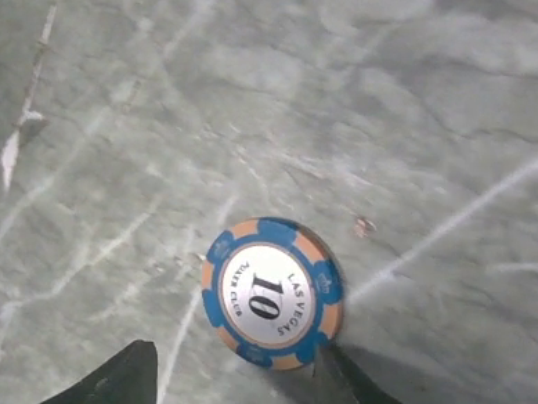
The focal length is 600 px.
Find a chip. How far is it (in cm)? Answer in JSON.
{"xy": [273, 282], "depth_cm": 15.2}
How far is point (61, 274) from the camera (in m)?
0.20
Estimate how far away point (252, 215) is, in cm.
15.4
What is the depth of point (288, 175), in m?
0.15
